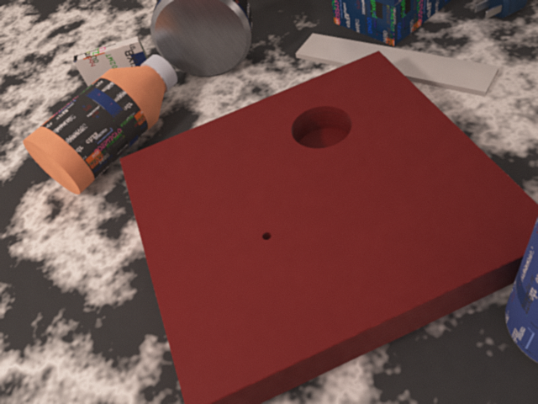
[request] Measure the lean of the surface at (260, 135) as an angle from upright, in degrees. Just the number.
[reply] 90
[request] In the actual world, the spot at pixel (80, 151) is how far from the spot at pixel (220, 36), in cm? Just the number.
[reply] 15.2
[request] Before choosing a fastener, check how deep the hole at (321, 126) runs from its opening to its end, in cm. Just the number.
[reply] 2.2
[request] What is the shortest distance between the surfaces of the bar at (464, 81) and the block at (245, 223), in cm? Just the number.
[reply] 0.5
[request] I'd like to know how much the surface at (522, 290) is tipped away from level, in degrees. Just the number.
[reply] 90
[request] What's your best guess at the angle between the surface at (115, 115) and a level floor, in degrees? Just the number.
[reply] 58
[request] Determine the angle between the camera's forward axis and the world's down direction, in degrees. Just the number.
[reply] 40
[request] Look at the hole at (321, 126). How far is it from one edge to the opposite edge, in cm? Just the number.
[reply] 4.2
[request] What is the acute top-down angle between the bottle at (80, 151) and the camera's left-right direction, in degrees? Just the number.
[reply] 53
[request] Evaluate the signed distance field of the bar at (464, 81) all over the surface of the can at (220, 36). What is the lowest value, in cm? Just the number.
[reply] 4.2
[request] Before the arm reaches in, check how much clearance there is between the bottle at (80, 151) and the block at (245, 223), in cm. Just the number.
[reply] 1.7
